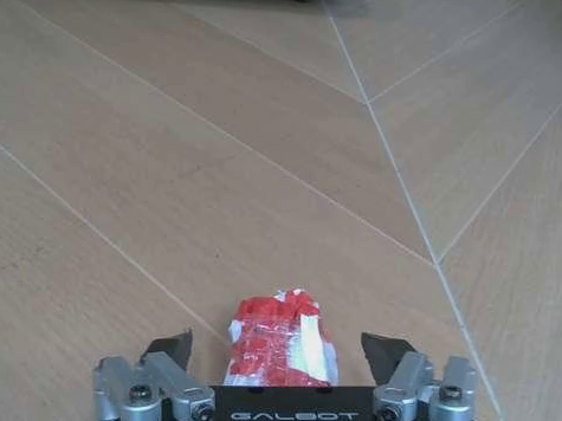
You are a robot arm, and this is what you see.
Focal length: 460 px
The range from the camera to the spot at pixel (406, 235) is 13 inches.
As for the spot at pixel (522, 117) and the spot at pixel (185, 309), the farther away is the spot at pixel (522, 117).
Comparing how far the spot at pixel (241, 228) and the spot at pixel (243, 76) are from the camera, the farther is the spot at pixel (243, 76).
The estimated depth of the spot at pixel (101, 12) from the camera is 20 inches.
